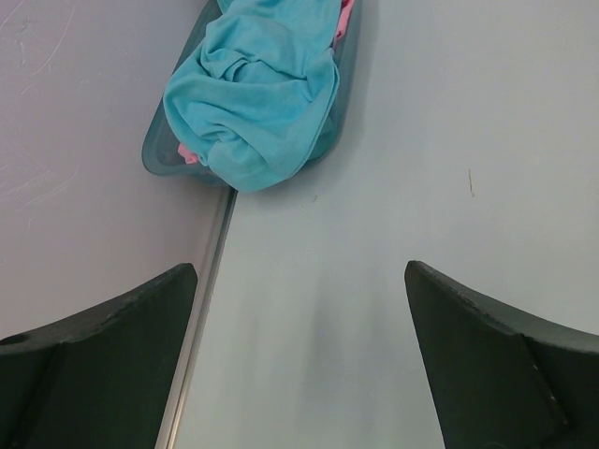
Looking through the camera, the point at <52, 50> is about 34.8 cm away.
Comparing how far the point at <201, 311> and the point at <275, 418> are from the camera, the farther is the point at <201, 311>.
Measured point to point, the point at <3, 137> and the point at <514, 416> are 39.0 cm apart.
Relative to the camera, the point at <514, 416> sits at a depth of 7.4 cm.
